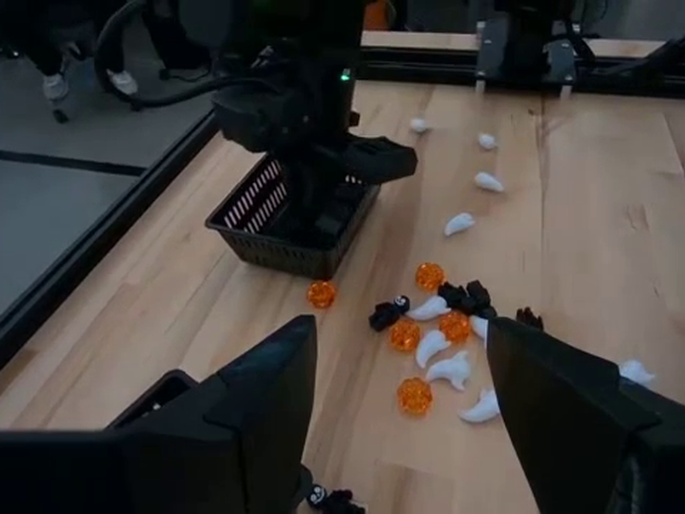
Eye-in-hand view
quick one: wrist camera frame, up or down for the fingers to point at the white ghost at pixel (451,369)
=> down
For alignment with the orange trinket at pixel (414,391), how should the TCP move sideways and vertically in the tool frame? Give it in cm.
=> right: 1.8 cm / down: 13.2 cm
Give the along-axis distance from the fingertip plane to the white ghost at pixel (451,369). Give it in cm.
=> 17.7 cm
